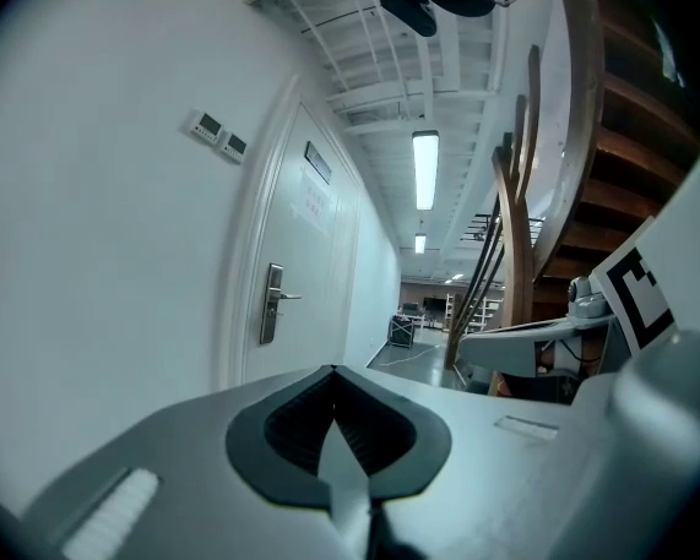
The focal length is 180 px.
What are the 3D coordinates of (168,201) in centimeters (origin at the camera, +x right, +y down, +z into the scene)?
(-43.0, -18.9, 30.6)

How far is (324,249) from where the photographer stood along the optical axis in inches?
42.37

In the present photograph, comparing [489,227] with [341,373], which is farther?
[489,227]

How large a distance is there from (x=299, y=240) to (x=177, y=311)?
0.594 meters

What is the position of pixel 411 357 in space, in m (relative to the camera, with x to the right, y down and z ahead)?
(1.139, 1.418, 3.229)

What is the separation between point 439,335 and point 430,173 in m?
3.665

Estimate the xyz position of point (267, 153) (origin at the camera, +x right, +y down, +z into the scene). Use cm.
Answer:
(-29.6, -47.0, 56.7)

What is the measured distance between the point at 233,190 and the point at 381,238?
7.634ft

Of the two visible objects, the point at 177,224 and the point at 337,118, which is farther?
the point at 337,118

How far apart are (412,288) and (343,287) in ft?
11.811

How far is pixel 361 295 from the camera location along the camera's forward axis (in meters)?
1.889

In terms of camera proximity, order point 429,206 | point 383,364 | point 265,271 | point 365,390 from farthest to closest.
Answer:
point 383,364 > point 429,206 > point 265,271 > point 365,390

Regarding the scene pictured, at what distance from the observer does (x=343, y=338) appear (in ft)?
4.845

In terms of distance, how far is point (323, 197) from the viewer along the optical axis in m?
1.007

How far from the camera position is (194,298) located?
0.403 meters

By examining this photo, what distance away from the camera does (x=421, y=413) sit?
0.199 feet

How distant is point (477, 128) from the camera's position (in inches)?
45.45

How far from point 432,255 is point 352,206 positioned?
324.1cm

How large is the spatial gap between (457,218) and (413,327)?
8.043ft

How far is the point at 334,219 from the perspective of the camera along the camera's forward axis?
1156mm

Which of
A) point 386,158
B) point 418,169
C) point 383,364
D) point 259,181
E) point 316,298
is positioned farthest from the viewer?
point 383,364

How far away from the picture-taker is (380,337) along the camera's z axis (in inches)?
127.45
